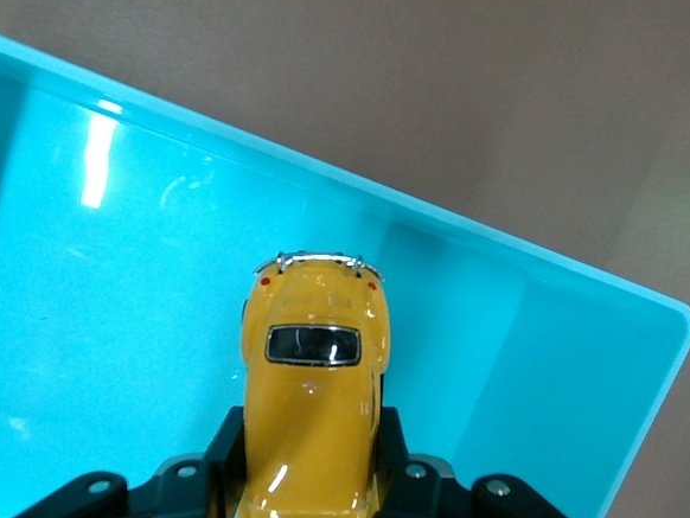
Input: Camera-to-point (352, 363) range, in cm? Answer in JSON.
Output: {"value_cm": 13.2}
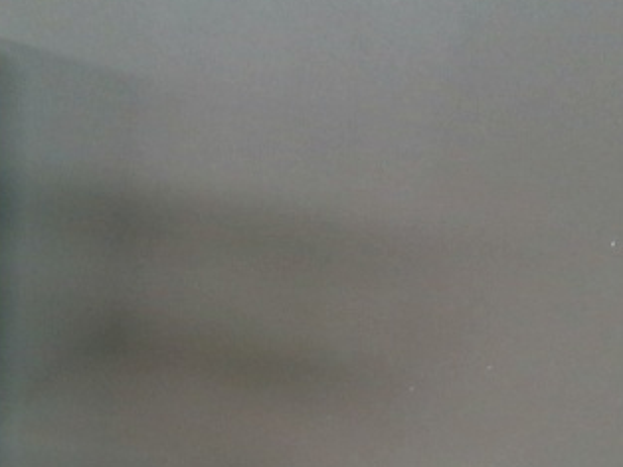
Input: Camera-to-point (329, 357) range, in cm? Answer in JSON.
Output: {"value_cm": 55.0}
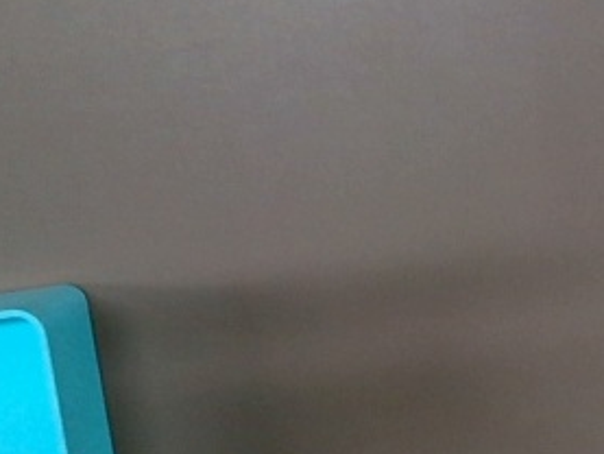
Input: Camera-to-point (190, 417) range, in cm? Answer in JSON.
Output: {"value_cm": 55.4}
